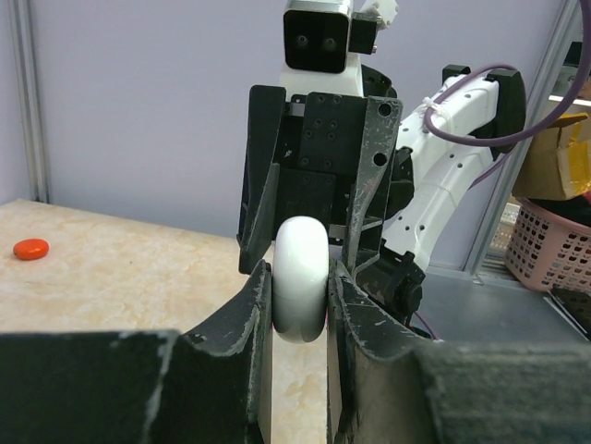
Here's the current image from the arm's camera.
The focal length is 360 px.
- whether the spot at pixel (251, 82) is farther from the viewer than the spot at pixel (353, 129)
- Yes
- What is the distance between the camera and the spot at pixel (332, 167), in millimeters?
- Looks like 233 mm.
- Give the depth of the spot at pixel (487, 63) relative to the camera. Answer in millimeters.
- I'd say 683 mm.
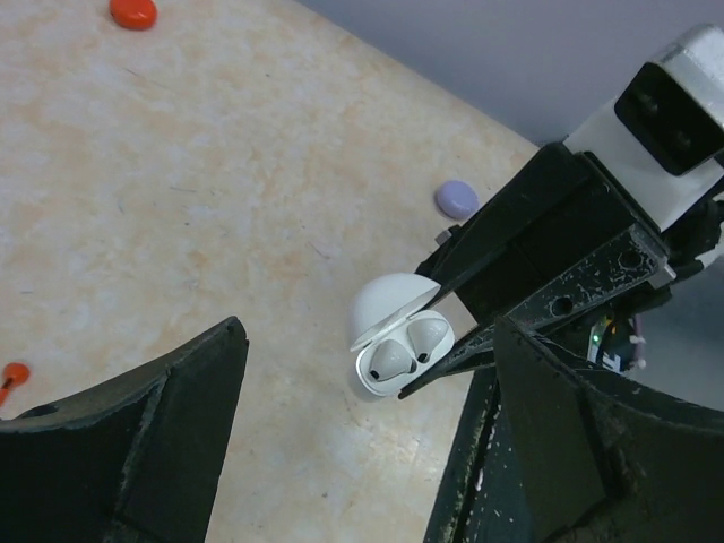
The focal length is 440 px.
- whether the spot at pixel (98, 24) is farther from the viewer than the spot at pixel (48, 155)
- Yes
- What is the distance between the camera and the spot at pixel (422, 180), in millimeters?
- Looks like 533 mm.
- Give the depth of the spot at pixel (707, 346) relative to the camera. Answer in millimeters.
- I'd say 549 mm.
